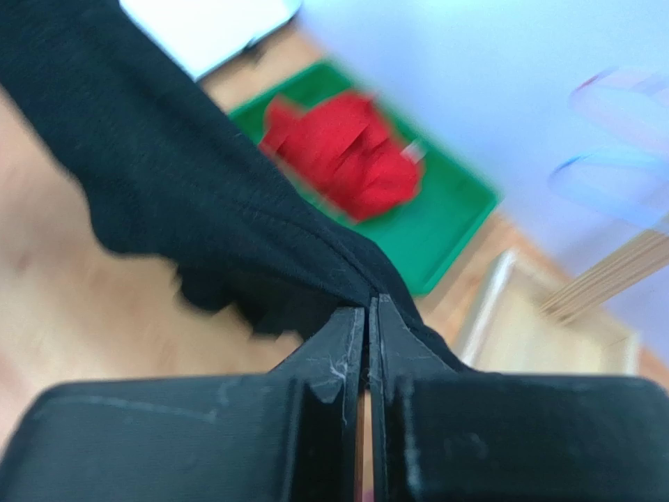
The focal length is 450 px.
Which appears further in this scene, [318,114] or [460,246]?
[318,114]

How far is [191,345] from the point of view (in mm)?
532

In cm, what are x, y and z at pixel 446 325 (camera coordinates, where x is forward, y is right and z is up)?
(62.4, 15.9, -10.5)

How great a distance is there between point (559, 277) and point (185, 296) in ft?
1.889

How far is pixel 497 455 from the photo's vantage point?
0.098 feet

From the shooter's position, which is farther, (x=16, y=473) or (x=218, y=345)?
(x=218, y=345)

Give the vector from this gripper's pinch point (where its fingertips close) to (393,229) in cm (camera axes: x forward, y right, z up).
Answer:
(53.3, 7.9, 5.0)

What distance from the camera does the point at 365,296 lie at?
133 mm

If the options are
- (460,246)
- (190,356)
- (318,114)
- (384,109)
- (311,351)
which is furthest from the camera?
(384,109)

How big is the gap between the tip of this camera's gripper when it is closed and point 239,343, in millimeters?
426

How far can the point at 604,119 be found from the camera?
558 millimetres

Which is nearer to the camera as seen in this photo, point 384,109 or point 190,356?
point 190,356

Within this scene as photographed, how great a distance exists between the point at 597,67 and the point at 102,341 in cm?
66.9

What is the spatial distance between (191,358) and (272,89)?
1.324 feet

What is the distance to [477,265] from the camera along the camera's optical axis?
689mm

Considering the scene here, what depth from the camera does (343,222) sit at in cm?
64.3

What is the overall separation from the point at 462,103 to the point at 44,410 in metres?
0.739

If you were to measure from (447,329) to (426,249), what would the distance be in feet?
0.414

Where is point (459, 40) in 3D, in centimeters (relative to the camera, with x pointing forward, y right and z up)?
(64.1, 18.4, 30.9)

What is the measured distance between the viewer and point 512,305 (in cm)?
66.0

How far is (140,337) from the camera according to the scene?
20.61 inches

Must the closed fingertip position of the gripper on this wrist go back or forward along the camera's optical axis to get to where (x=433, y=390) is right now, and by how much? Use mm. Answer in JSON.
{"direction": "back", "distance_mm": 116}

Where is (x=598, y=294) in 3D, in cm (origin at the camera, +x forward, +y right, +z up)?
(57.7, 35.8, -5.9)

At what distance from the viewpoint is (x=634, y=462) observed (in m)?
0.029

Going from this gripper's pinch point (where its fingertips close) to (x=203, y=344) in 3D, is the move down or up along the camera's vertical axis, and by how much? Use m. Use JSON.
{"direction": "down", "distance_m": 0.092}

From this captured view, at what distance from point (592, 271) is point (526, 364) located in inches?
6.26

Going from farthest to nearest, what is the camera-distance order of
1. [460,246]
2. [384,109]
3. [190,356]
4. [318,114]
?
[384,109]
[318,114]
[460,246]
[190,356]
